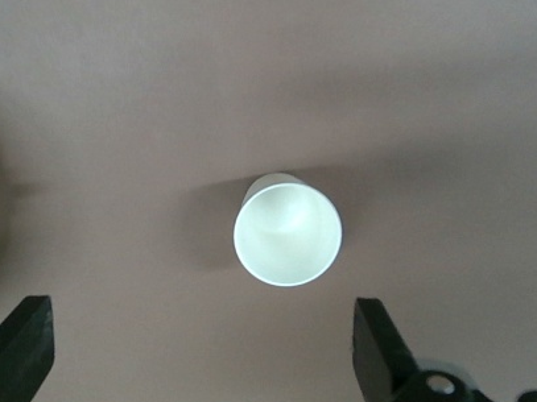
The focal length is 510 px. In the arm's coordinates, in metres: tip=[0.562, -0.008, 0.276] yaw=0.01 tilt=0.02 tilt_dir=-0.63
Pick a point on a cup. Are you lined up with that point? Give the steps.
Cup: at (288, 228)
Spot straight below the gripper: (218, 172)
Gap right in the image ≈ 0.059 m
Gap up in the image ≈ -0.051 m
Image right, in the arm's axes = (cos(yaw), sin(yaw)) = (cos(0.01), sin(0.01)) = (1.000, 0.010)
Image up, in the arm's axes = (-sin(yaw), cos(yaw)) = (-0.010, 1.000)
Move = gap right * image right + gap up * image up = 0.059 * (1.000, 0.010) + (-0.051) * (-0.010, 1.000) = (0.060, -0.050) m
Goal = tip + move = (0.562, -0.008) + (0.060, -0.050) = (0.622, -0.058) m
Length of the move = sqrt(0.060^2 + (-0.050)^2) = 0.078 m
Lined up (within 0.02 m)? 0.078 >= 0.02, so no
